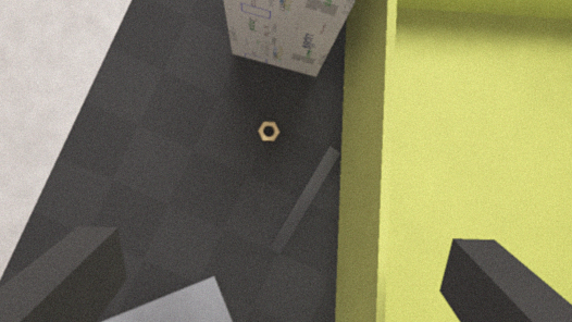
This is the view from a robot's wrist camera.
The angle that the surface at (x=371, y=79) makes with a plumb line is 0 degrees.
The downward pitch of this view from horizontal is 82 degrees.
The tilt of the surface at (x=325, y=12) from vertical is 0 degrees.
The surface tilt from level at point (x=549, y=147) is 0 degrees.
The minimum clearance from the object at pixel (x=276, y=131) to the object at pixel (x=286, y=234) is 4 cm.
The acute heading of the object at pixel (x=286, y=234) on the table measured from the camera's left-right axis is 59 degrees.
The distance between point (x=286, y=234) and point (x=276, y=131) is 7 cm.
